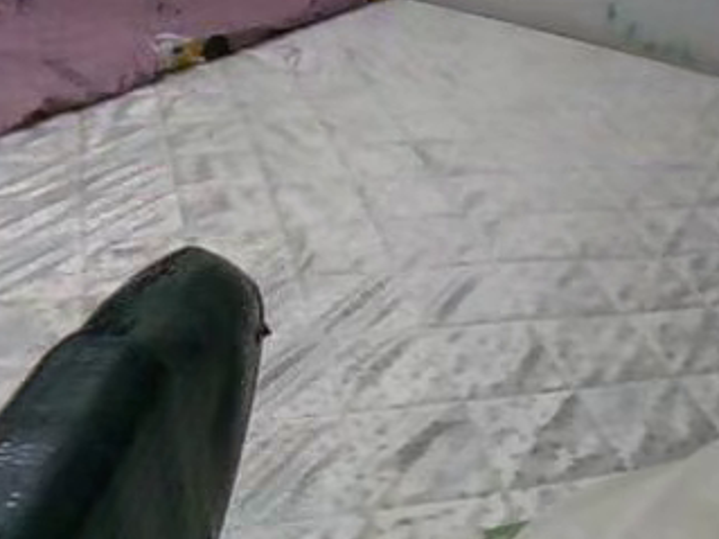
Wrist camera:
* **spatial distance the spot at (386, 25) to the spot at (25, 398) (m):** 1.455
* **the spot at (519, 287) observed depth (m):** 0.842
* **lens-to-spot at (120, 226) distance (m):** 0.921
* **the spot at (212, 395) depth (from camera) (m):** 0.087
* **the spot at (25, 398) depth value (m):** 0.072
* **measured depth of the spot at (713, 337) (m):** 0.784
